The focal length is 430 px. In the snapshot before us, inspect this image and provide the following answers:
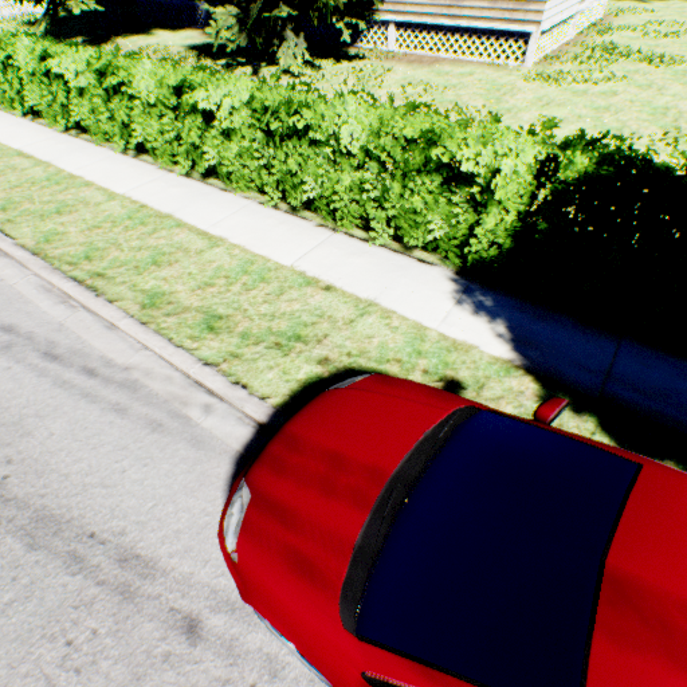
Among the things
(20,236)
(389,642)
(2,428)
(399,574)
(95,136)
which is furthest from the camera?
(95,136)

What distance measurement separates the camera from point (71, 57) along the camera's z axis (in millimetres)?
8128

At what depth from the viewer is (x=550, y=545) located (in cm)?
212

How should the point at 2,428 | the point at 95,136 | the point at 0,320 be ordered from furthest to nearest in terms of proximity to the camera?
the point at 95,136
the point at 0,320
the point at 2,428

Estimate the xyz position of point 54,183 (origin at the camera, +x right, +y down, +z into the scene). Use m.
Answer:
(-5.60, -3.11, 7.87)

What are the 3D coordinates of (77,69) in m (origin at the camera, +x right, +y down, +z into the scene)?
(-5.35, -5.50, 8.07)

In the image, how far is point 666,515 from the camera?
210 cm

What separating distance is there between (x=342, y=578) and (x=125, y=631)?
189 cm

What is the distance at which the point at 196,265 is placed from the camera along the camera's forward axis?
599 cm

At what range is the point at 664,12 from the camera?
65.7 ft

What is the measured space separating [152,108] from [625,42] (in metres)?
17.5

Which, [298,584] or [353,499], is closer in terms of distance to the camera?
[298,584]

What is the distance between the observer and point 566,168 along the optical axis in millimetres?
4371

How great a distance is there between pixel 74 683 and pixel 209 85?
7477 millimetres

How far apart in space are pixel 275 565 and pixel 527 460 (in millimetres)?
1555

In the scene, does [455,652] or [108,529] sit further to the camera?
[108,529]

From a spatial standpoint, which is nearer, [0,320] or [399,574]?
[399,574]

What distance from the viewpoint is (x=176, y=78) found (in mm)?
6735

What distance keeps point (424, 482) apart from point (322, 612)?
904 mm

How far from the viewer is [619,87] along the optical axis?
1195 centimetres

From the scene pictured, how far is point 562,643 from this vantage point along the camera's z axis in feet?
6.01

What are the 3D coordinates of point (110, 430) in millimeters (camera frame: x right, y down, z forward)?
(-2341, 855, 4228)

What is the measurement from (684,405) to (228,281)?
5.26 metres
